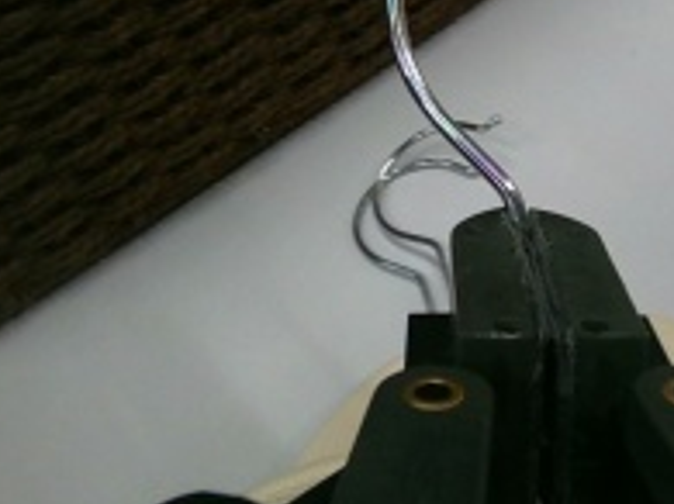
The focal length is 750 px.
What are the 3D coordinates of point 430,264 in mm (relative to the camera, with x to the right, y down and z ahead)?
(30, 4, 238)

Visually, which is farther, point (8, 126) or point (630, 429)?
point (8, 126)

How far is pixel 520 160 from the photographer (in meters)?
0.25

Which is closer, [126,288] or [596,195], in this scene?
[596,195]

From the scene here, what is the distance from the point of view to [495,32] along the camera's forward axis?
296 millimetres

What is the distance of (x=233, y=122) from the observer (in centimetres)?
27.3

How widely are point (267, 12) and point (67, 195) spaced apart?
0.09 m

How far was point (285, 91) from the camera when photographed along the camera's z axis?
0.912ft

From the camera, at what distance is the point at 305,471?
0.21 m

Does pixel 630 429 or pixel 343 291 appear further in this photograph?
pixel 343 291

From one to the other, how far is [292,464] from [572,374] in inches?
5.83

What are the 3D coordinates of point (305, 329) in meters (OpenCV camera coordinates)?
(-0.009, 0.024, 0.239)

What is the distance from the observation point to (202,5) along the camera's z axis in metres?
0.25

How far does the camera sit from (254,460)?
0.22 metres

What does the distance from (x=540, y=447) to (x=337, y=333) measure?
15.4 cm

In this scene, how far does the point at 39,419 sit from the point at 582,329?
215 mm

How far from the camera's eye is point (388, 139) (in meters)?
0.28
